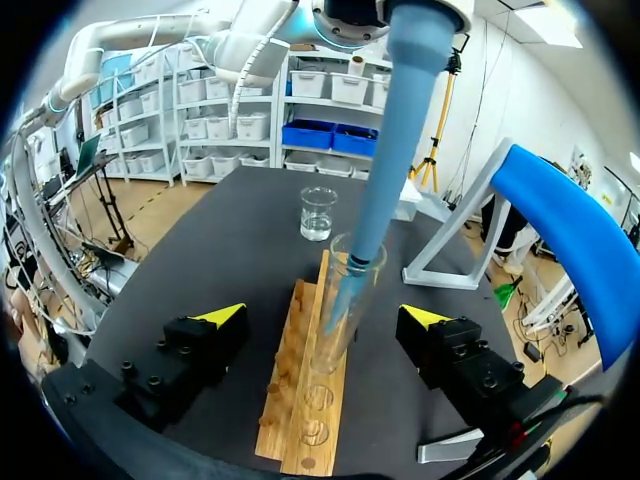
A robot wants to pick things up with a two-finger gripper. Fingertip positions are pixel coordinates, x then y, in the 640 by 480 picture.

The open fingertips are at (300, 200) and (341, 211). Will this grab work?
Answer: Yes

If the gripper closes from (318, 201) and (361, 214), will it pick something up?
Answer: No

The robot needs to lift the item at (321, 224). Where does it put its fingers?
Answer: [[294, 207], [340, 212]]

